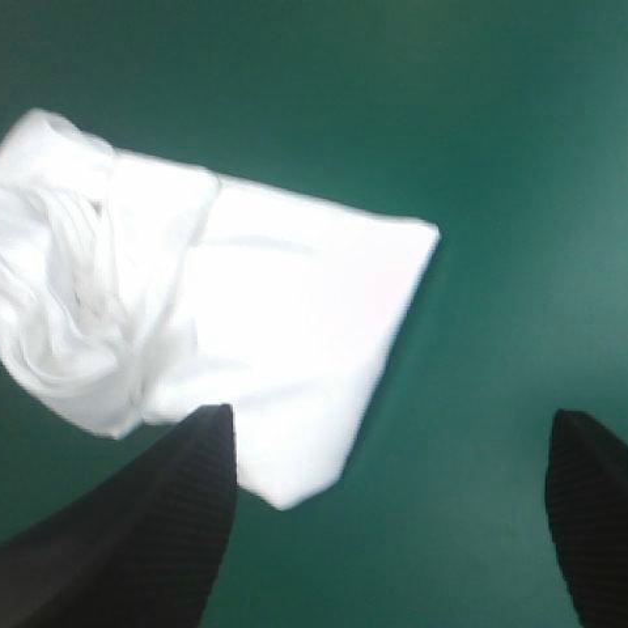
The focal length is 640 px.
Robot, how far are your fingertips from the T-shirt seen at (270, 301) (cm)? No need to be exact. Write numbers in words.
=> Twenty-three centimetres
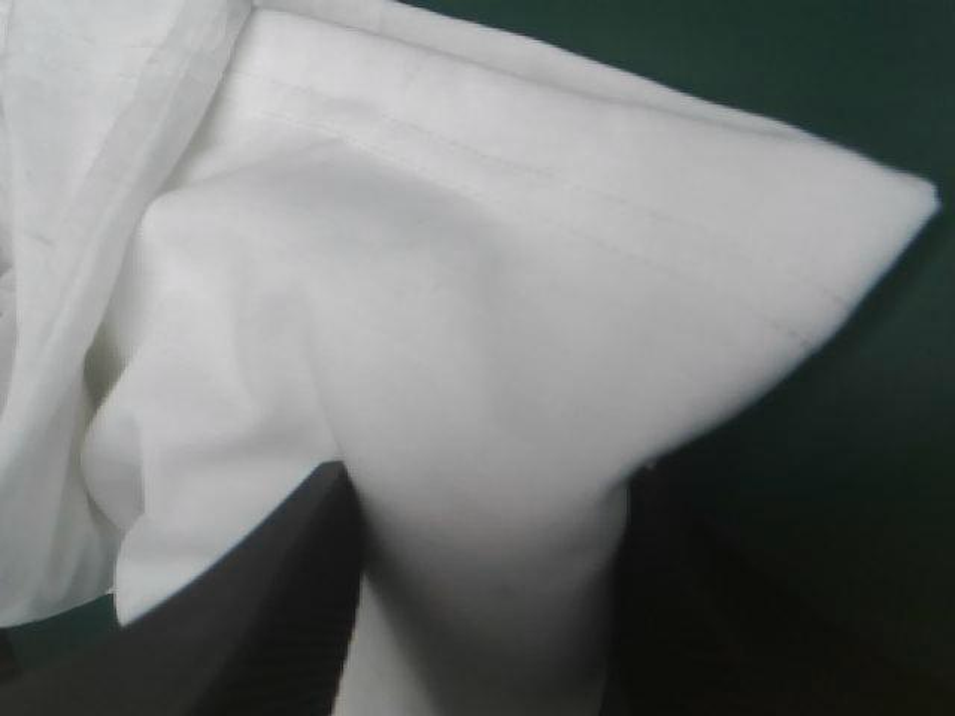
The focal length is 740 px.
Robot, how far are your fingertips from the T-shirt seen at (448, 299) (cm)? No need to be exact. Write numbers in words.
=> Four centimetres
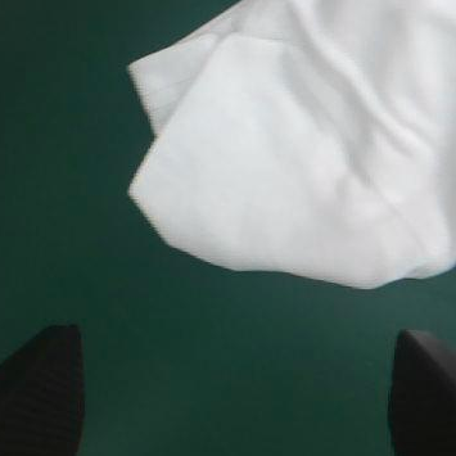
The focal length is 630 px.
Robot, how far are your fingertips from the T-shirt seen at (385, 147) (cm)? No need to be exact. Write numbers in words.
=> Twelve centimetres
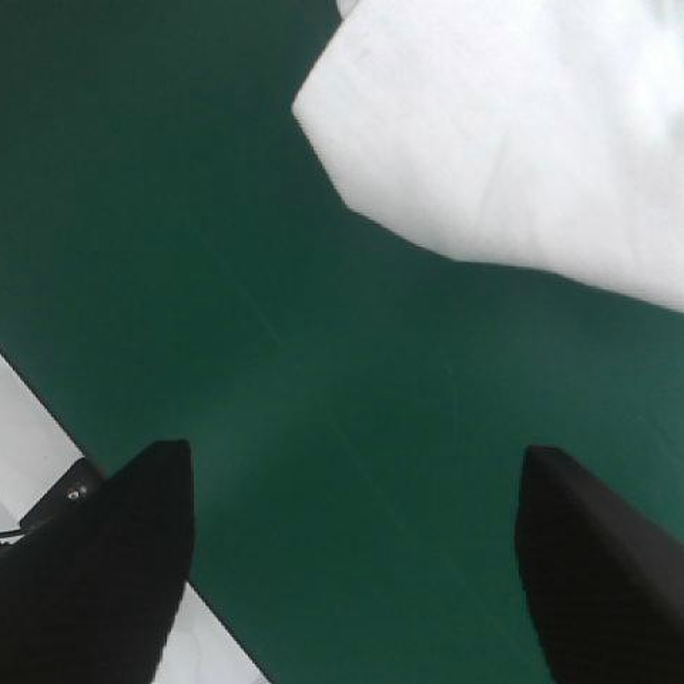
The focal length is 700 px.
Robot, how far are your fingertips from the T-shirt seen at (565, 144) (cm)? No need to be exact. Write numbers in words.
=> Nine centimetres
